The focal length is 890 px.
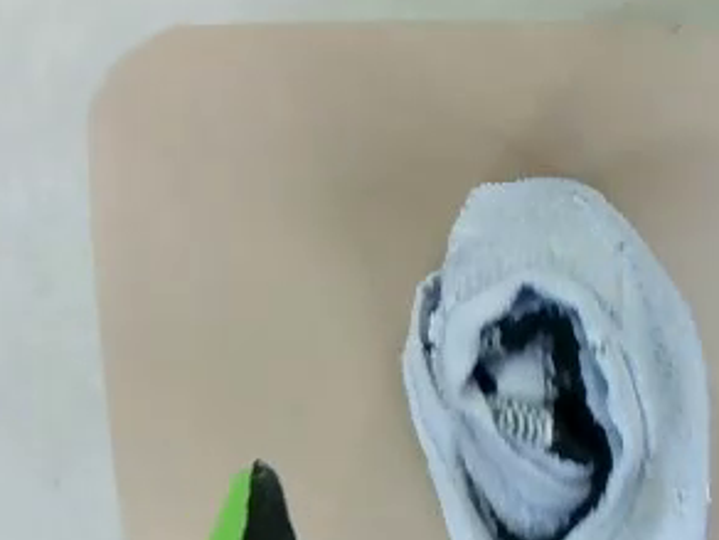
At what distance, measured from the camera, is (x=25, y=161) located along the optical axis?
4.332 feet

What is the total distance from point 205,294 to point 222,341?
1.9 cm

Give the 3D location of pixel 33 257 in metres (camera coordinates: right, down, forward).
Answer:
(-0.519, -0.015, 1.356)

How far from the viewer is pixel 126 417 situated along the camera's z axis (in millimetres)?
358

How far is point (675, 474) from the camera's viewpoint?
24.7 centimetres

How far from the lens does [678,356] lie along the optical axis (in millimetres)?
239

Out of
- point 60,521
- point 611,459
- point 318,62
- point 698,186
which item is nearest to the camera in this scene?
point 611,459

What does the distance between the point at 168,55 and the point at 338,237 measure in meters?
0.092

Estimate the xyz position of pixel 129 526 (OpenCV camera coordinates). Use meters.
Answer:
(-0.101, 0.112, 0.371)

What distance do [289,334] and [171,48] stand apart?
11.4 cm

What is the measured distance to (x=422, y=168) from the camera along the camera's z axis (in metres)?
0.304

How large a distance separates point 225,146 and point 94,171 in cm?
5.6

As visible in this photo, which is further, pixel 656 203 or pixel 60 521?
pixel 60 521

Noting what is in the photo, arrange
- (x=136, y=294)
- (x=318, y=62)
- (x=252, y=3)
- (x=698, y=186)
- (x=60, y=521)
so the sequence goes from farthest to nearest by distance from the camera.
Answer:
1. (x=60, y=521)
2. (x=252, y=3)
3. (x=136, y=294)
4. (x=318, y=62)
5. (x=698, y=186)

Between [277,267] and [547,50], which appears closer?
[547,50]

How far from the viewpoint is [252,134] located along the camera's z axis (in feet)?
1.036

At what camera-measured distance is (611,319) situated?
0.754ft

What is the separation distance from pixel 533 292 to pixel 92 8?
1.158 meters

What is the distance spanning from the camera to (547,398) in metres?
0.243

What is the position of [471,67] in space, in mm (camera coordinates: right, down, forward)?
(37, -67, 291)

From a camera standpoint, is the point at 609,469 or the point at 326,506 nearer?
the point at 609,469

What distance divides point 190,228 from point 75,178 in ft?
3.439

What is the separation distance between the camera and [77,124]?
4.210 feet
